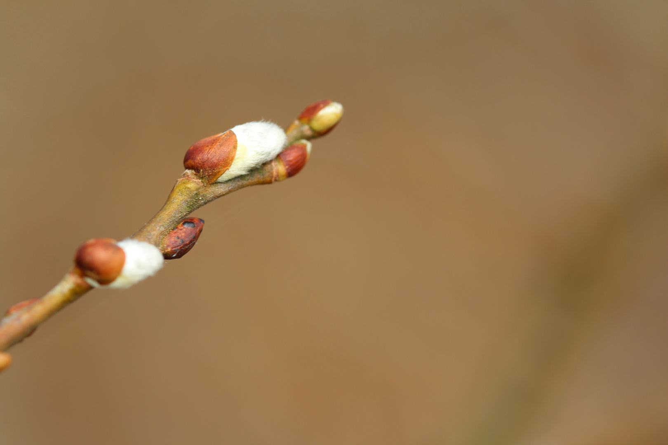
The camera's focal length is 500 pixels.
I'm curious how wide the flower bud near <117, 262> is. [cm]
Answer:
0.5 centimetres
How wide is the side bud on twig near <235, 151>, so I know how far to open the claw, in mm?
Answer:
6 millimetres
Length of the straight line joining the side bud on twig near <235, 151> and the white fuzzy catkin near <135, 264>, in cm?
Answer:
2.0 centimetres
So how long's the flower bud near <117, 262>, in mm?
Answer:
10 millimetres
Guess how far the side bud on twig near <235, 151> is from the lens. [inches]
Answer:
2.7 inches
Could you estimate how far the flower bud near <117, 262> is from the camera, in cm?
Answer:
5.7 centimetres
